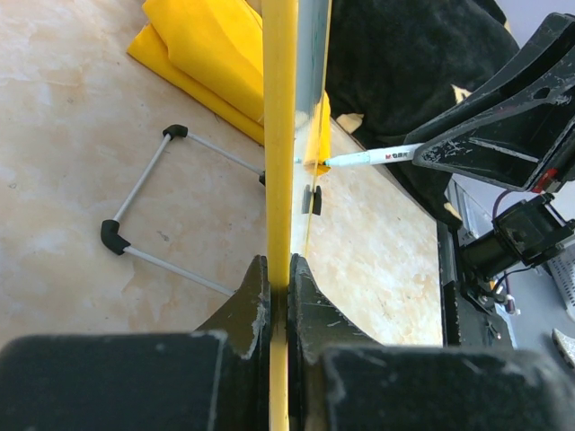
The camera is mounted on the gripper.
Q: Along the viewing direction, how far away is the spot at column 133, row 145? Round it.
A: 32 centimetres
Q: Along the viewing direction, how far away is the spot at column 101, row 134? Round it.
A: 31 centimetres
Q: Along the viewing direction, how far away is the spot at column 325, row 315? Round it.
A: 9 centimetres
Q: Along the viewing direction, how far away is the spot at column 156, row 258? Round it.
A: 27 centimetres
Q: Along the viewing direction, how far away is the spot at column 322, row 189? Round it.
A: 48 centimetres
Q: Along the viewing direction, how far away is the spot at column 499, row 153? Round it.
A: 26 centimetres
